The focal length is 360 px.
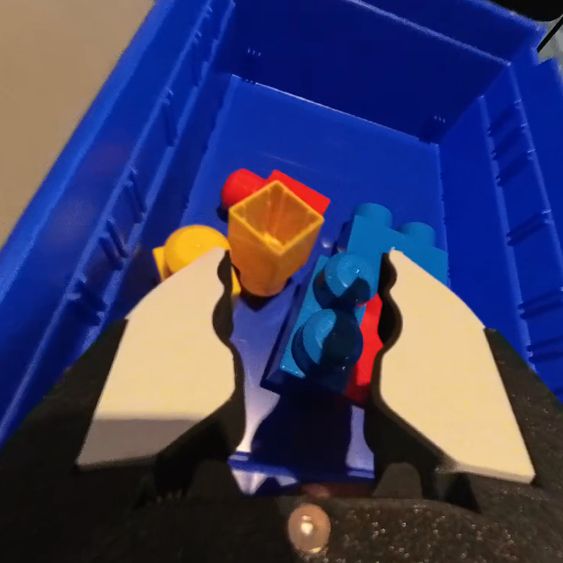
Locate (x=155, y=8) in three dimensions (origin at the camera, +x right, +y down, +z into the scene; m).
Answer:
(-0.048, -0.106, 0.142)

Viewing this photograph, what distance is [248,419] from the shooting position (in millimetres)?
182

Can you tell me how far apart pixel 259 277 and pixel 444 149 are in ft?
0.731

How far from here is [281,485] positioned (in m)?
0.165

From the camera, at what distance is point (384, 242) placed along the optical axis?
20.2 centimetres

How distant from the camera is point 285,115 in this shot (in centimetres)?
28.0

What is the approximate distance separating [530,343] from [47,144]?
0.959 feet

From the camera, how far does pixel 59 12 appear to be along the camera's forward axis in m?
0.272

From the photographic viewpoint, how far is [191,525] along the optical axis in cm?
5.0

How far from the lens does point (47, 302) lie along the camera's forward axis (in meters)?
0.106

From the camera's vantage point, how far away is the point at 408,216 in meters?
0.266

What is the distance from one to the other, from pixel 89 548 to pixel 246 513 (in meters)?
0.020

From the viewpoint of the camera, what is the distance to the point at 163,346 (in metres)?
0.083

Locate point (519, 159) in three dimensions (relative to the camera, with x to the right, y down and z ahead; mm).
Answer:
(147, -75, 210)

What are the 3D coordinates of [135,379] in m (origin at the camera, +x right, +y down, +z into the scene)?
(-0.029, 0.020, 0.076)
